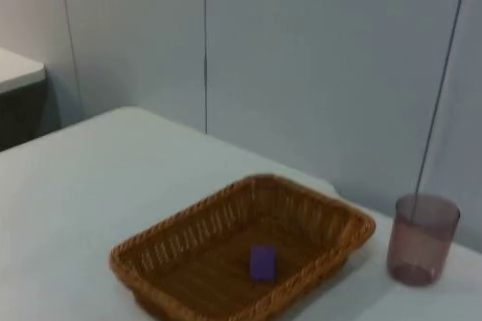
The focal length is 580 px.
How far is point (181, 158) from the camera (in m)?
1.00
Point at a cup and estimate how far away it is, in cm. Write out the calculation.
Position in the image: (427, 218)
Endpoints: (414, 286), (430, 194)
Size in the image = √((430 − 414)² + (286 − 194)²) = 93 px
True size ≈ 11.1 cm
Depth = focal length × true size ÷ size in the image = 580 × 11.1 ÷ 93 = 69.2 cm
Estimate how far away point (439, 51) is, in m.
0.71
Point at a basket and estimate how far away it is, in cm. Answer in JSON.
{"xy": [184, 267], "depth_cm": 73.9}
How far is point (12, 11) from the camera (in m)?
1.42
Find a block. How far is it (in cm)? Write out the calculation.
Position in the image: (261, 253)
Endpoints: (263, 245), (263, 280)
Size in the image = 280 − 245 = 35 px
True size ≈ 4.2 cm
Depth = focal length × true size ÷ size in the image = 580 × 4.2 ÷ 35 = 69.6 cm
